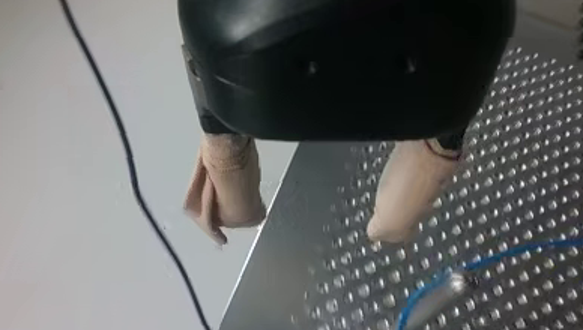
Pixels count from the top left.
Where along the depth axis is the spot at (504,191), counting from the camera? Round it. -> 41 cm
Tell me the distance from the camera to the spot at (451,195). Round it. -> 41 cm
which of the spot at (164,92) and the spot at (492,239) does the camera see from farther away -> The spot at (164,92)
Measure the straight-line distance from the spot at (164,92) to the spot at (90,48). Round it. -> 9 cm
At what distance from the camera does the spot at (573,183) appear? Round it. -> 43 cm
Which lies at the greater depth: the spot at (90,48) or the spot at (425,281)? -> The spot at (90,48)
